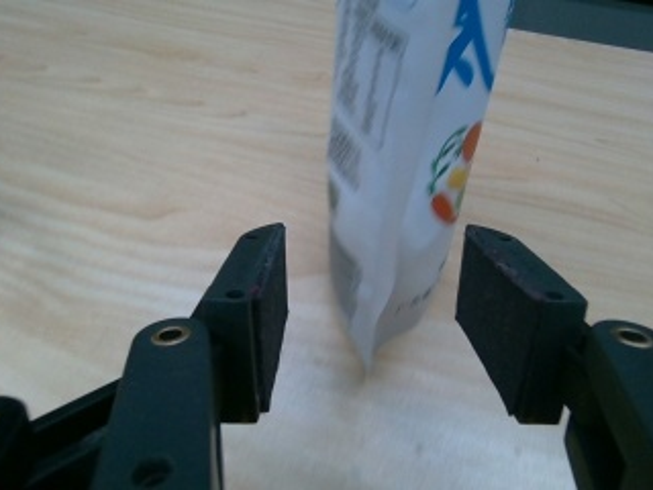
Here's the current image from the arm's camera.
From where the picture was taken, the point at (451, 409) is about 15.5 centimetres away.
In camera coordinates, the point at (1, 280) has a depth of 19.2 centimetres.
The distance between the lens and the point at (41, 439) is 6.1 centimetres.
